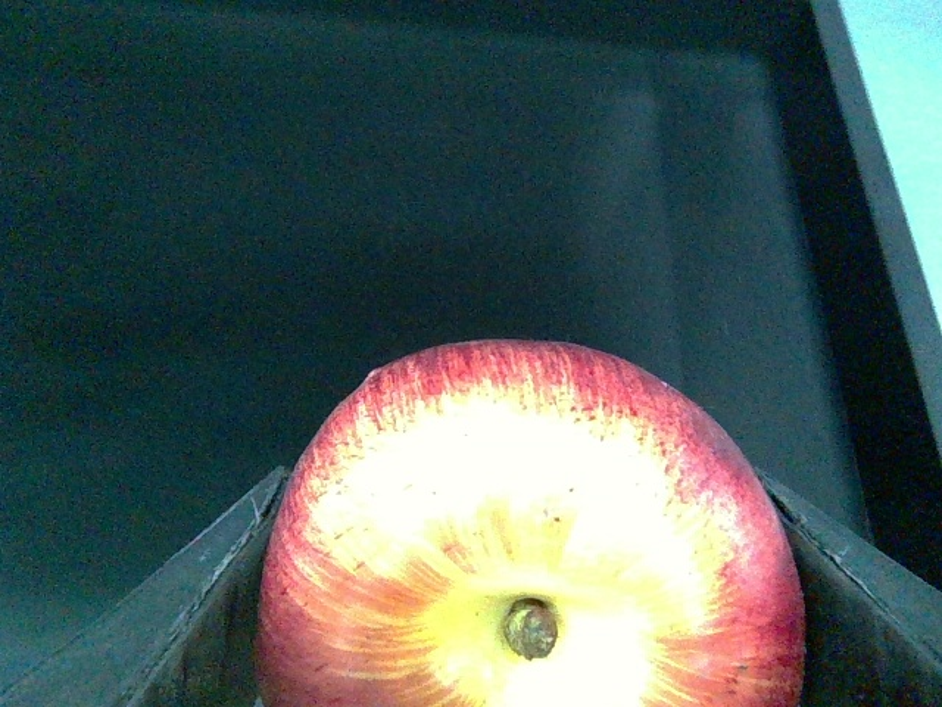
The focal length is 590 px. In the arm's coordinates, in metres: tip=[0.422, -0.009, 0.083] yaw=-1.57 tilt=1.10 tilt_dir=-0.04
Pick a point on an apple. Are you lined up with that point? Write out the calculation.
Apple: pixel (530, 576)
Spot straight below the gripper: (517, 491)
Offset right in the image ≈ -0.003 m
Offset up in the image ≈ -0.020 m
Image right, in the arm's axes = (cos(yaw), sin(yaw)) = (cos(-1.57), sin(-1.57)) = (0.001, -1.000)
Image up, in the arm's axes = (-sin(yaw), cos(yaw)) = (1.000, 0.001)
Move = offset right × image right + offset up × image up = -0.003 × (0.001, -1.000) + (-0.020) × (1.000, 0.001) = (-0.020, 0.003) m
Target = tip + move = (0.422, -0.009) + (-0.020, 0.003) = (0.402, -0.006) m
Length of the move = √((-0.020)² + 0.003²) = 0.02022 m
Lined up (within 0.02 m)? 0.02022 ≥ 0.02, so no
